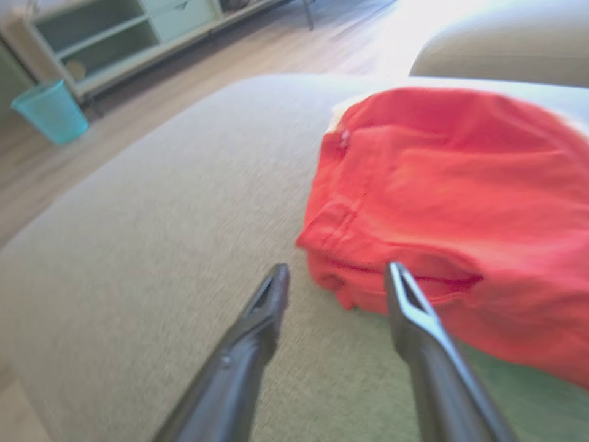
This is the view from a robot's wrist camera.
> For point 125,33 and point 204,199, how much farther from the camera is the first in cm? Answer in JSON.
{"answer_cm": 165.0}
> checking depth order, the red garment located at 465,215 or point 161,211 nearer the camera? Answer in JSON.
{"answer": "red garment located at 465,215"}
> When you look at this photo, can you tell me which of the two, point 411,245 or point 59,348, is positioned farther away from the camera that took it? Answer in JSON.
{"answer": "point 59,348"}
> Tell me the distance between the camera and point 146,151. Answer in cm. Answer in JSON.
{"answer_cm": 45.7}
> please estimate depth for point 319,393
Answer in cm. Answer in JSON.
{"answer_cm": 14.8}
> Estimate how far the red garment located at 465,215 lies from point 319,393 in the physical scene. Answer in cm. Answer in JSON.
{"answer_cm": 11.6}
